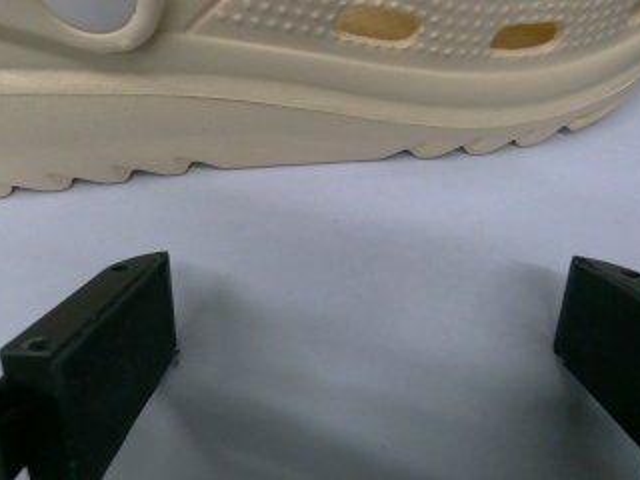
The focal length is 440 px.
distance from camera to the surface at (335, 149)? [mm] Leave out the unit.
Answer: 120
Check: the surface at (255, 123) nearer than 60 mm to camera?
Answer: No
How far does the surface at (601, 451) lie from the point of view of this shot? [mm] Leave out the unit.
Answer: 89
What's the depth of the surface at (235, 339) in this frame? [mm] Leave out the unit.
Answer: 105
Give me the depth of the surface at (93, 71). [mm] Leave out the unit.
Answer: 89
The surface at (255, 347) is how far from the camera? [mm] Leave out the unit.
Answer: 104
How far away from the viewer does the surface at (501, 439) sit? [mm] Leave out the unit.
Answer: 96
Please estimate how far the surface at (501, 439) lies from the surface at (601, 451). [mm] Leave out the unit.
Answer: 19
